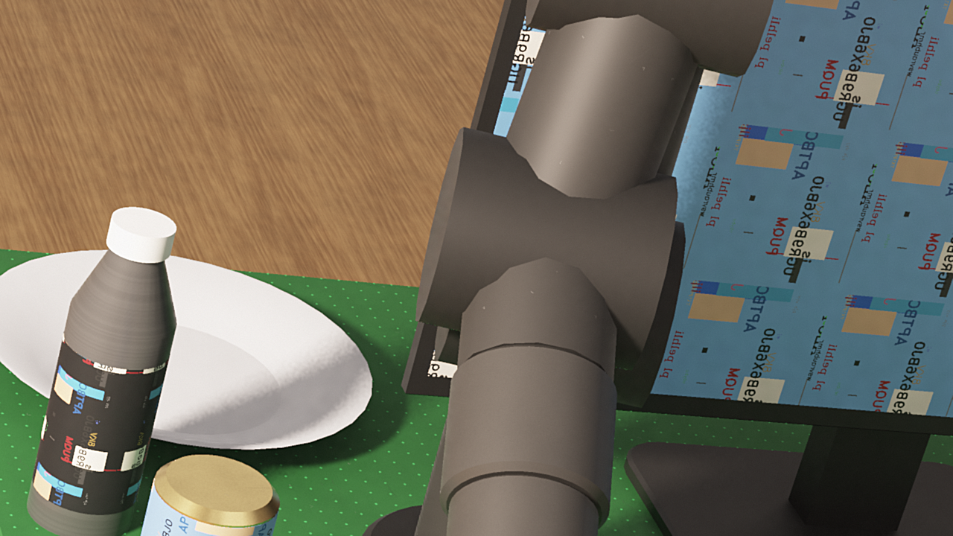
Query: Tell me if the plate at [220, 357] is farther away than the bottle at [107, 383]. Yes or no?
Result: Yes
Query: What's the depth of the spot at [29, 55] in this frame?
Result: Around 3.86 m
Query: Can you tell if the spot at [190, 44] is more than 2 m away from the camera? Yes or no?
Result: Yes
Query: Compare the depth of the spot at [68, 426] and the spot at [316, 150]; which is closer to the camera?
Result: The spot at [68, 426]
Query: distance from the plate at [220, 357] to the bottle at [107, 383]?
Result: Around 0.23 m
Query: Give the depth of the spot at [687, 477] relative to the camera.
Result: Around 1.70 m
